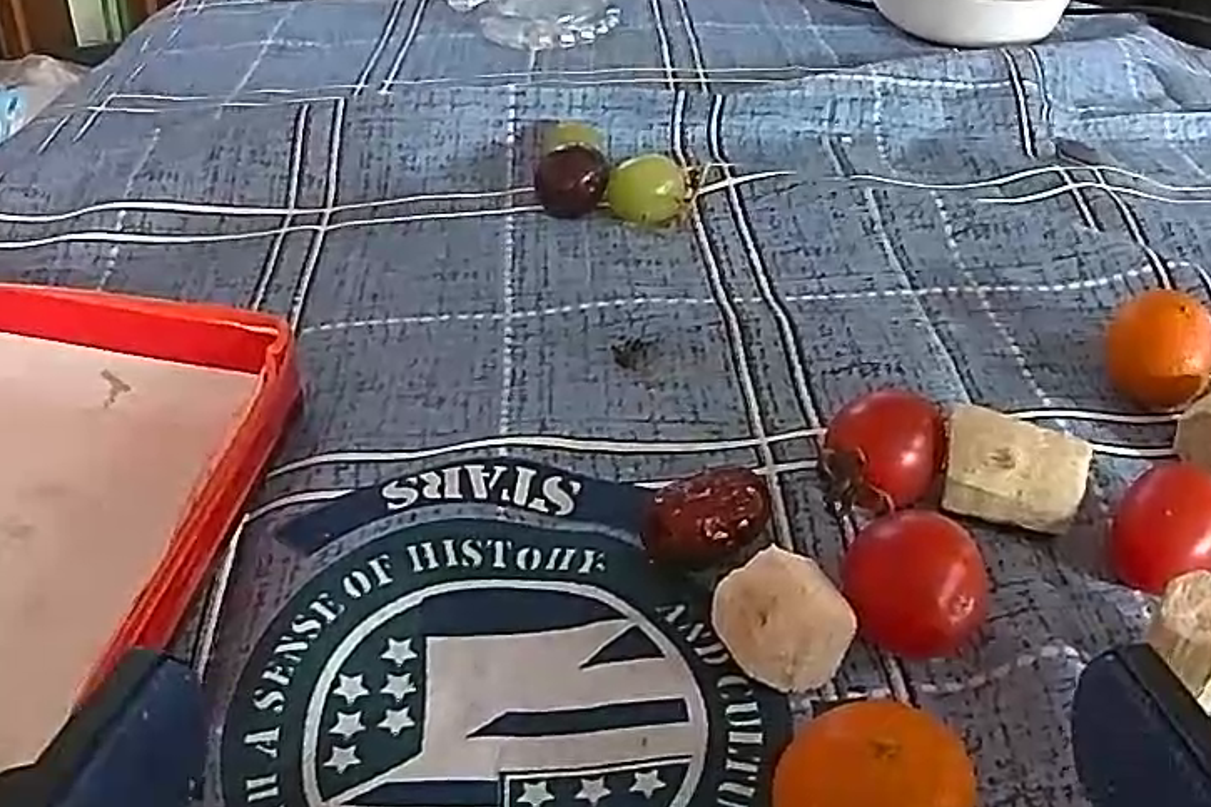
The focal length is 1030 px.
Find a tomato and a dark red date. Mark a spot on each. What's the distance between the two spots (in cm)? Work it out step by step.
Tomato: at (916, 568), depth ≈ 20.2 cm
Dark red date: at (702, 523), depth ≈ 22.8 cm
Difference in the image plane ≈ 4.3 cm
Depth difference = 22.8 - 20.2 = 2.6 cm
Straight-line distance = √(difference in the image plane² + depth difference²) = √(4.3² + 2.6²) = 5.0 cm
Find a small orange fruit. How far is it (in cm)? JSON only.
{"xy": [877, 779], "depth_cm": 15.8}
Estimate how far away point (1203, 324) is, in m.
0.268
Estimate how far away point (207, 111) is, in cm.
47.0
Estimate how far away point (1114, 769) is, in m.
0.094
